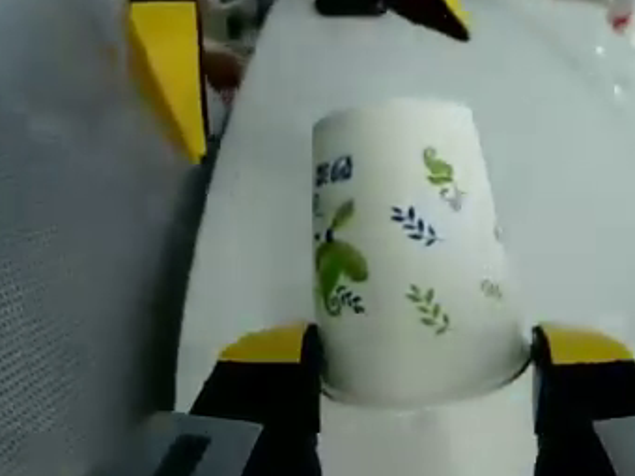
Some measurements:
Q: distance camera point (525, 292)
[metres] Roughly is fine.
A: 0.19
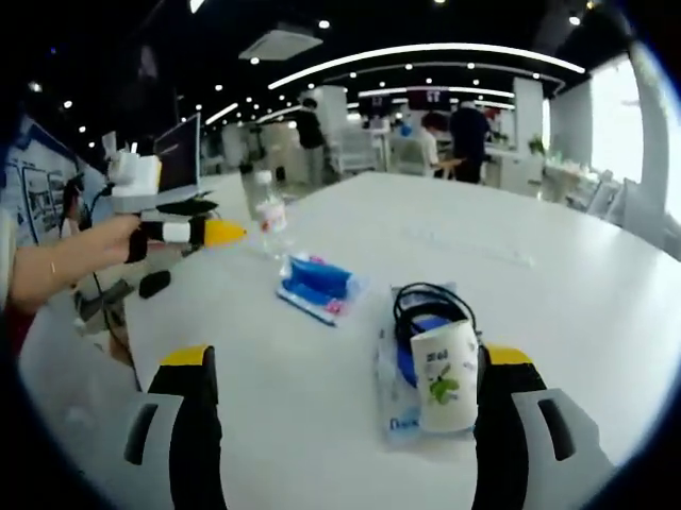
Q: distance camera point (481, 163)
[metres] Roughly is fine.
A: 2.08
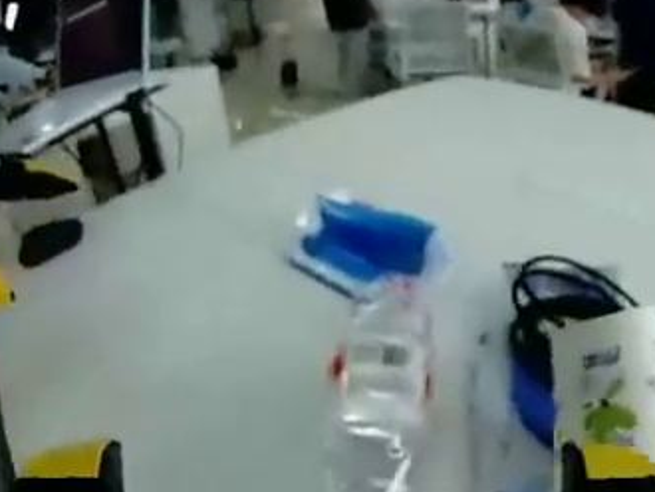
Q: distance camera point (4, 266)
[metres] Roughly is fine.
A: 0.44
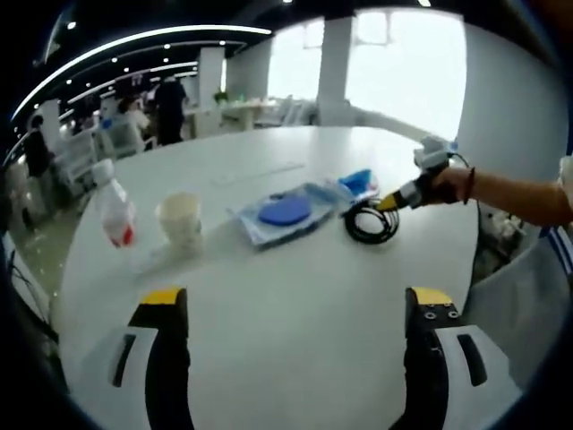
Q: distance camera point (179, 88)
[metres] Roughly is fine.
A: 1.73
